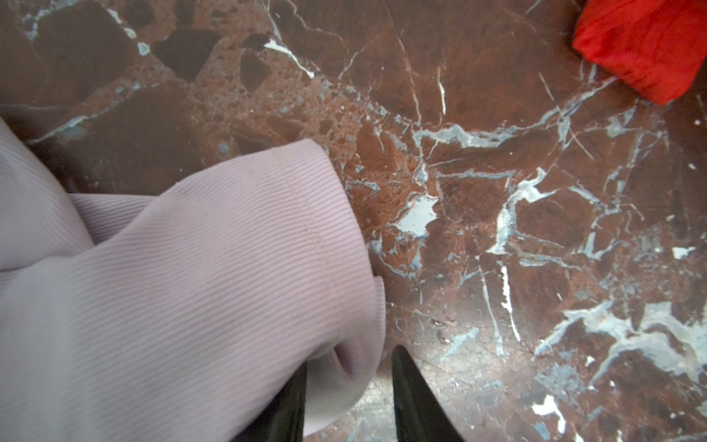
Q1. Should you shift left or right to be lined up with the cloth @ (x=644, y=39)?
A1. The answer is right.

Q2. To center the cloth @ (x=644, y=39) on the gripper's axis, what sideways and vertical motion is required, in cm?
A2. It's 12.2cm right and 10.4cm up.

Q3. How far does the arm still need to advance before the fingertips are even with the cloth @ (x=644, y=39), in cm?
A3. Approx. 6.0cm.

